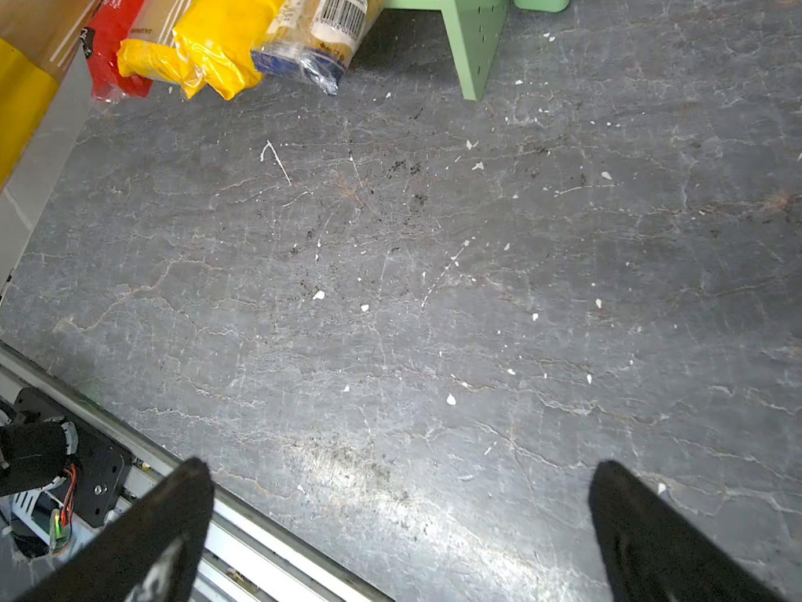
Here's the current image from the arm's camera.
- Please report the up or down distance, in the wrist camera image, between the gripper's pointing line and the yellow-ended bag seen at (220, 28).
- up 99 mm
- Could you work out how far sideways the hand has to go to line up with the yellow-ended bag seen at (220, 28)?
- left 139 mm
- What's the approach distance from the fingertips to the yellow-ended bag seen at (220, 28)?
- 260 mm
